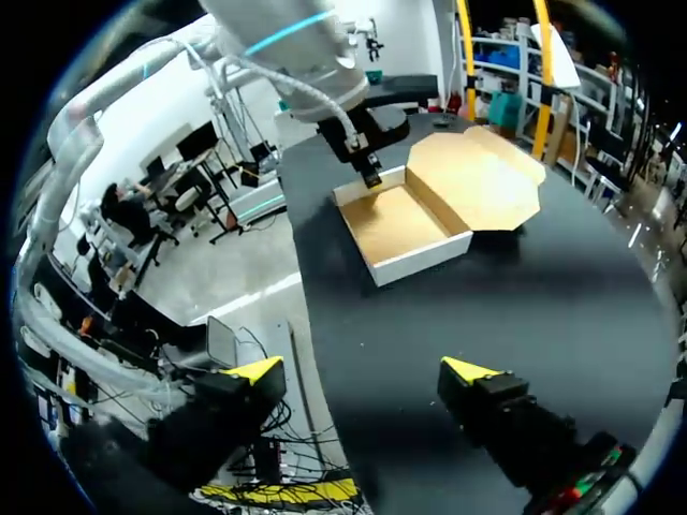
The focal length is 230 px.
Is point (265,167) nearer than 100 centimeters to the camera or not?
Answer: nope
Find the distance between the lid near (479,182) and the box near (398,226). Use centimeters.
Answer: 14.9
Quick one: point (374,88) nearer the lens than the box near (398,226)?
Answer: nope
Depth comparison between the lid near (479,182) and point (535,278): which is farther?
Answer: lid near (479,182)
